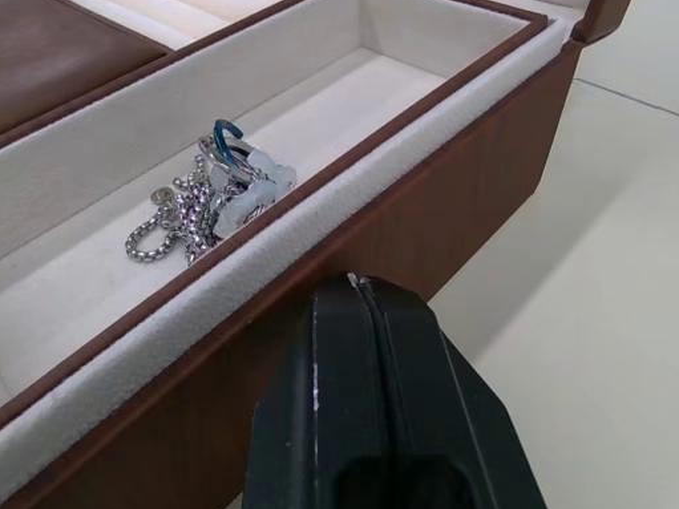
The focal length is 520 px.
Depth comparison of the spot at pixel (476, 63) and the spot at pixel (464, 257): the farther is the spot at pixel (464, 257).
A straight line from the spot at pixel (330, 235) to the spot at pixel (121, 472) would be 2.0 in long.
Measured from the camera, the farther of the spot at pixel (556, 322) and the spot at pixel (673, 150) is the spot at pixel (673, 150).
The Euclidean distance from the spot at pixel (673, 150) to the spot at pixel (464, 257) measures 3.9 in.
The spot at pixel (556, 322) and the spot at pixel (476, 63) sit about 2.8 in from each other.
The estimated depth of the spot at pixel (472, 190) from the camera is 5.0 in.
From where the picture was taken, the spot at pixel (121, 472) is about 2.9 in away.
